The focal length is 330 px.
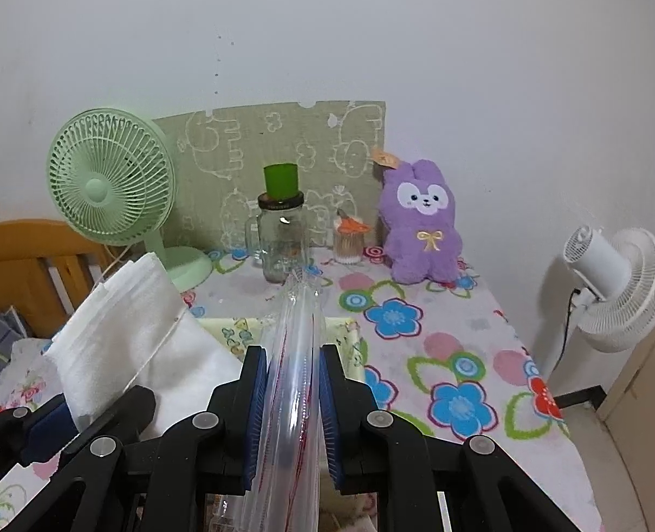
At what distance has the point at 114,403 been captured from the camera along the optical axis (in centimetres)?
9.7

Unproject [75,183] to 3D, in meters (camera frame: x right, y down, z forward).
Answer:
(-0.348, -0.119, 0.357)

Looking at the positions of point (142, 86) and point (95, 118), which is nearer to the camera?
point (95, 118)

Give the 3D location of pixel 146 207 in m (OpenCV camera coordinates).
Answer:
(-0.247, -0.082, 0.406)

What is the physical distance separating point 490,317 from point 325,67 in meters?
0.49

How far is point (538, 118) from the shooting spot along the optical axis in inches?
21.51

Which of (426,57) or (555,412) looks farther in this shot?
(426,57)

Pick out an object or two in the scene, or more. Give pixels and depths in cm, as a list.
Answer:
- flowered table (455,350): 39.5 cm
- purple plush rabbit (423,225): 52.0 cm

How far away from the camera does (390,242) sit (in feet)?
1.80

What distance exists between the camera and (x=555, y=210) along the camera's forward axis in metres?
0.64

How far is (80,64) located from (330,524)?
0.84 m

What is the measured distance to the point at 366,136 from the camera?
57.5cm

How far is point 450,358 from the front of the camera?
0.38 meters

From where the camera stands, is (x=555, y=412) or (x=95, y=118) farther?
(x=95, y=118)

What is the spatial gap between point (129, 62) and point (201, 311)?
0.50 meters

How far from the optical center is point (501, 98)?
0.53 meters

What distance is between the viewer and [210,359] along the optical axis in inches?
5.49

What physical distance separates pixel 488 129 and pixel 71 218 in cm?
75.0
